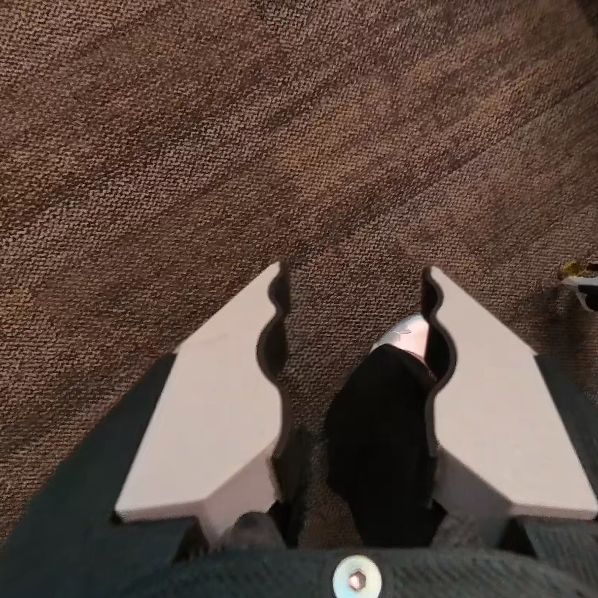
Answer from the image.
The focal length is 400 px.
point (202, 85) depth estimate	640 mm
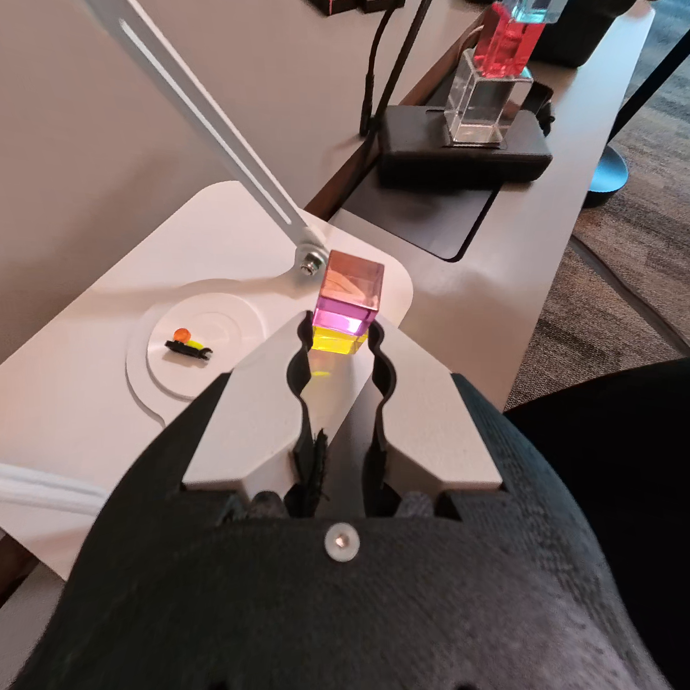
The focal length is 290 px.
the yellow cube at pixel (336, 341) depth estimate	139 mm
